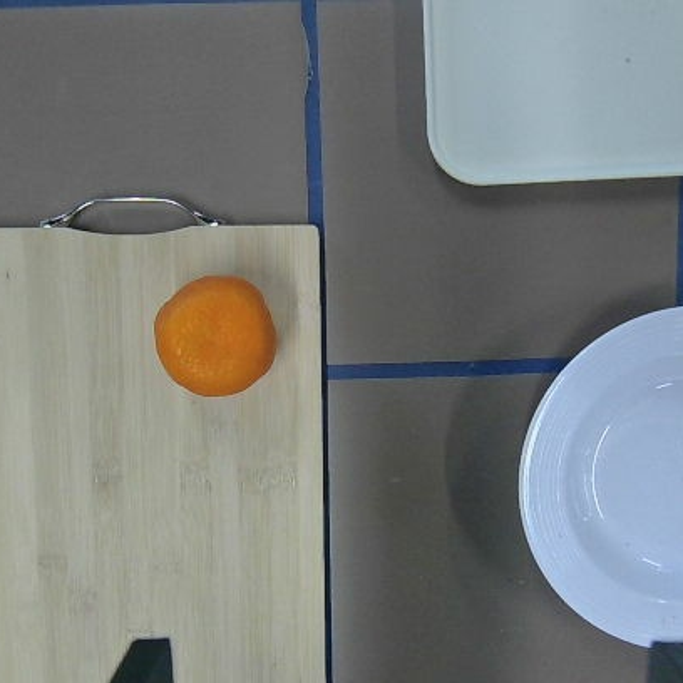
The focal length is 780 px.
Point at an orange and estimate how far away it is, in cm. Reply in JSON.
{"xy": [216, 342], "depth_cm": 43.3}
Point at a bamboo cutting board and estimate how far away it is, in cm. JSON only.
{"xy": [131, 506], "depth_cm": 50.9}
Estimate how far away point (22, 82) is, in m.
0.491
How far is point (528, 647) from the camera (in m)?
0.534
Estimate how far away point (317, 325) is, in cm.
49.8
